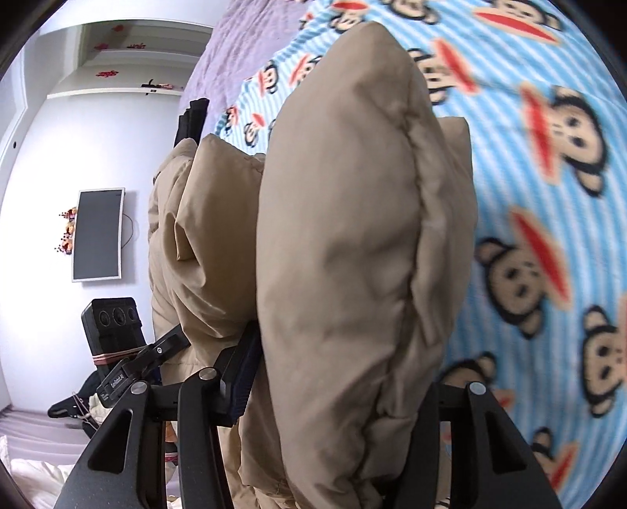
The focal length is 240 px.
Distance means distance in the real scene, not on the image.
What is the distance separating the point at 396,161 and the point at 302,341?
0.056m

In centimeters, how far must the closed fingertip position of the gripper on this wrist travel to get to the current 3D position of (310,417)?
6.7

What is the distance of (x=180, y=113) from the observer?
1069mm

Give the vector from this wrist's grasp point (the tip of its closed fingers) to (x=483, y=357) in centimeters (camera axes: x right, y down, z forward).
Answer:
(13.4, 3.2, 0.8)

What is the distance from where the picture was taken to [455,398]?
0.236ft

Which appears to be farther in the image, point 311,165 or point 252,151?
point 252,151

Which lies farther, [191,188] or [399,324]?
[191,188]

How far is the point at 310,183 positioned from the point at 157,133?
7.766ft

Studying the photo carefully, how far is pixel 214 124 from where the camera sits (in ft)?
1.645

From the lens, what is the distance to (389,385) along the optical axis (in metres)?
0.061

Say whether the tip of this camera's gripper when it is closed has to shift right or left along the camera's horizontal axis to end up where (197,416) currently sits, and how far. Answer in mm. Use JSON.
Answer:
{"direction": "left", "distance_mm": 36}

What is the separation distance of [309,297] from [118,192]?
6.753ft

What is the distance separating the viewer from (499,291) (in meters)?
0.130

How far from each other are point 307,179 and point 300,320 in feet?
0.127

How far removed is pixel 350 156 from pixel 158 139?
2340 mm

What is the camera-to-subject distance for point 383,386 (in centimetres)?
6.2

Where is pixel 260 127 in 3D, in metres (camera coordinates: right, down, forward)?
(-0.086, -0.255, 0.381)

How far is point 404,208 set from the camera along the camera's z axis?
0.059 meters

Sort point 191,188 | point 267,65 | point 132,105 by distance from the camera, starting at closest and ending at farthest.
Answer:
1. point 191,188
2. point 267,65
3. point 132,105

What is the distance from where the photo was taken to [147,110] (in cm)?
150.1

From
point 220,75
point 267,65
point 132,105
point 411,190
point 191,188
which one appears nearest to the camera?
point 411,190

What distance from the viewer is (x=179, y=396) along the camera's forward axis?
6.8 cm

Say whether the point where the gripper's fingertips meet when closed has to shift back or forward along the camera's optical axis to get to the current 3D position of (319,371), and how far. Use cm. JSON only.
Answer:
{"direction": "back", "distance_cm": 6.6}

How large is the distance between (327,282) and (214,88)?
759 millimetres

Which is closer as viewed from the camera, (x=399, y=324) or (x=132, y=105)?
(x=399, y=324)

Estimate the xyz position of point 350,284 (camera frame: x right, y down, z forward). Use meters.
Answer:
(0.011, 0.004, 0.061)

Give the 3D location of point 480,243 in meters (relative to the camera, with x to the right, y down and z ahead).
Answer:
(0.125, -0.017, 0.140)
